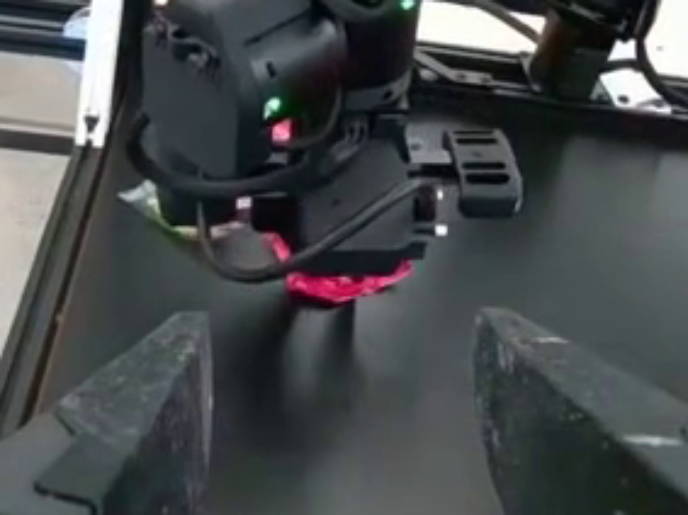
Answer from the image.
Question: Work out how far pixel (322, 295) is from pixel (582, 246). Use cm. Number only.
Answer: 20.6

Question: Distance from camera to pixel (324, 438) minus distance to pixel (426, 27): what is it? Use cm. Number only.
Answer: -32.0

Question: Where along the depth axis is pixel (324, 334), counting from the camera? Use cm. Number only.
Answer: 45.2

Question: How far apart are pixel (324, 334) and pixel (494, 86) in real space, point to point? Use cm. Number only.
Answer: 29.5

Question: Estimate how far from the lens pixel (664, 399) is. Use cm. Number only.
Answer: 8.2

